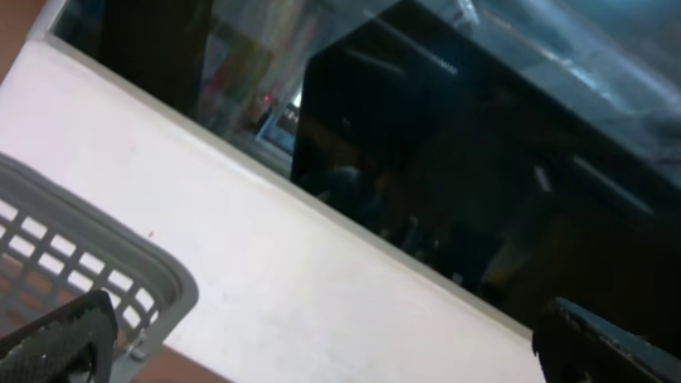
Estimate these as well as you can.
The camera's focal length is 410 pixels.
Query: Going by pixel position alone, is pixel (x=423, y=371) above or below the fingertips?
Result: below
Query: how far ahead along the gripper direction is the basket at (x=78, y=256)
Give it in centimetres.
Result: 27.4 cm
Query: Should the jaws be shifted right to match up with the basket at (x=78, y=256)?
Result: no
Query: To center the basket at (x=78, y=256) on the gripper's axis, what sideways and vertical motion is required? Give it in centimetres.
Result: left: 26.9 cm, down: 19.0 cm
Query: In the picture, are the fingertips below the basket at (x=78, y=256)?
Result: yes
